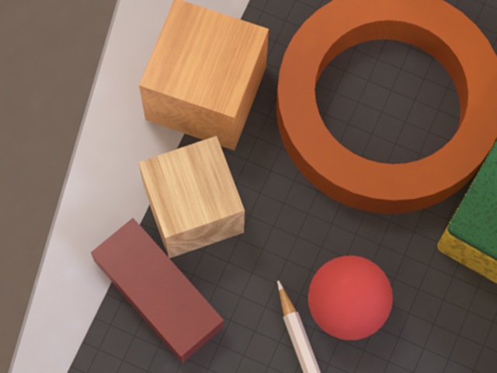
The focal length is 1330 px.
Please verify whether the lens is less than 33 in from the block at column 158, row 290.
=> yes
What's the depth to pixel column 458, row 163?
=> Close to 25.5 in.
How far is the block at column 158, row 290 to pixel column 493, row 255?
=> It's about 6.2 in.
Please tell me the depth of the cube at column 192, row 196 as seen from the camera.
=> About 24.6 in from the camera.
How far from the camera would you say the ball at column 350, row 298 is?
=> It's about 24.1 in away.
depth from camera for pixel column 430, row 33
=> It's roughly 26.4 in from the lens.
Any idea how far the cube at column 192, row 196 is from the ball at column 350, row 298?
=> I'd say 3.4 in.
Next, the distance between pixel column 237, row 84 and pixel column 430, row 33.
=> About 4.2 in.
